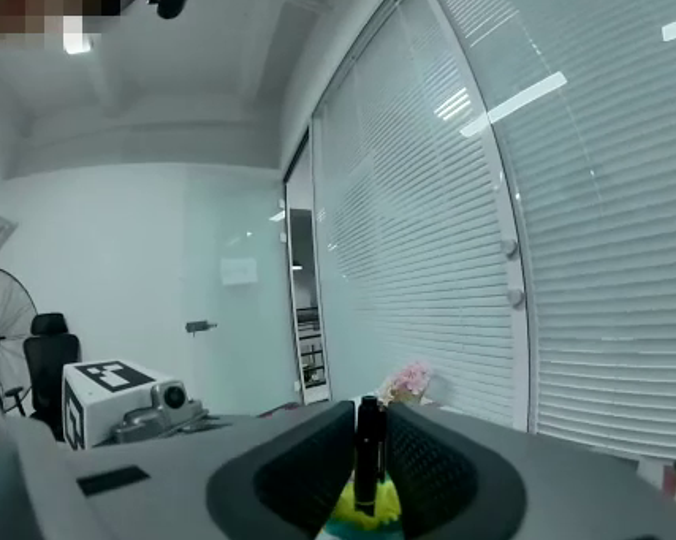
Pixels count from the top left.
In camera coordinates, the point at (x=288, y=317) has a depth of 219.6 centimetres.
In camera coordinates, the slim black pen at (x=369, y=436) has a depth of 9.2 centimetres.
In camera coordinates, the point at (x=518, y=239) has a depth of 37.1 centimetres.
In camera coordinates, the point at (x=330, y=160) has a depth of 123.9 centimetres.
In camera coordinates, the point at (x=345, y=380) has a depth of 110.6 centimetres.
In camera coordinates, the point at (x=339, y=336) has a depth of 115.6 centimetres.
